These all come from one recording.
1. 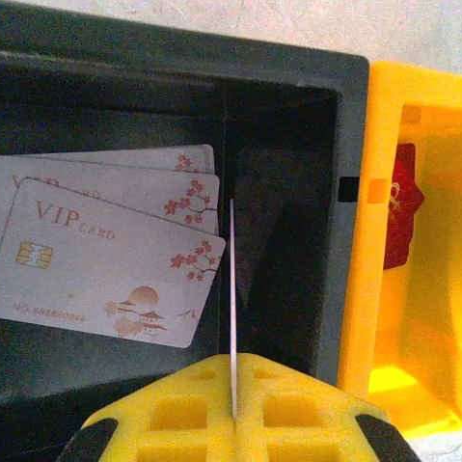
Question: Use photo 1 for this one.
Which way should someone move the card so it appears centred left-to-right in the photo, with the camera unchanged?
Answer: right

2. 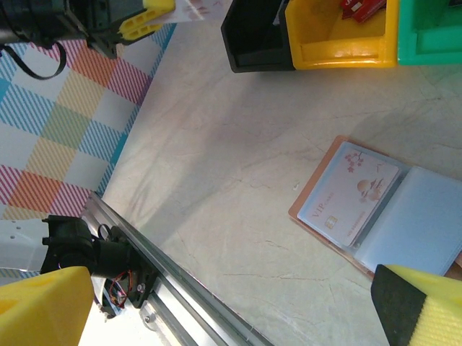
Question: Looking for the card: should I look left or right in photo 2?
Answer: right

